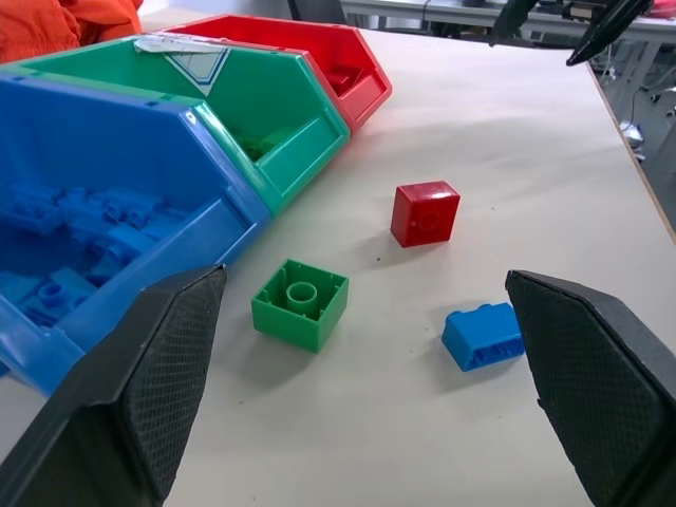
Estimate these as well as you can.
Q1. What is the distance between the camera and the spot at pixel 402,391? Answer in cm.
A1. 16.9

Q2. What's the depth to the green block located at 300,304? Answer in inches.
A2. 7.0

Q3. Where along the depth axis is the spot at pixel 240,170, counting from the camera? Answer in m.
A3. 0.202

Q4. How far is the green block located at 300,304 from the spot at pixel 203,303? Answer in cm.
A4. 9.4

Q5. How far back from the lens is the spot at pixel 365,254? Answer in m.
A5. 0.240

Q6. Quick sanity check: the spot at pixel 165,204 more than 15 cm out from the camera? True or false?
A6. true

